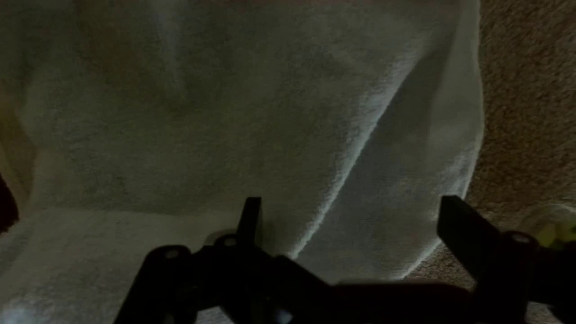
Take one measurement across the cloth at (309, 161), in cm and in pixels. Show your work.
True size ≈ 22.1 cm
Opposite edges: (34, 161), (474, 161)
Size in the image = 474 − 34 = 440 px
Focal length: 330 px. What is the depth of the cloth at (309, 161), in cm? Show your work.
Depth = focal length × true size ÷ size in the image = 330 × 22.1 ÷ 440 = 16.6 cm
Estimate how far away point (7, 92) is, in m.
0.151
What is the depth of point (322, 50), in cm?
15.5
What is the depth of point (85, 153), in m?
0.162
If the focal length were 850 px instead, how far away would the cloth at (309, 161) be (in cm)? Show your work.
Depth = focal length × true size ÷ size in the image = 850 × 22.1 ÷ 440 = 42.7 cm
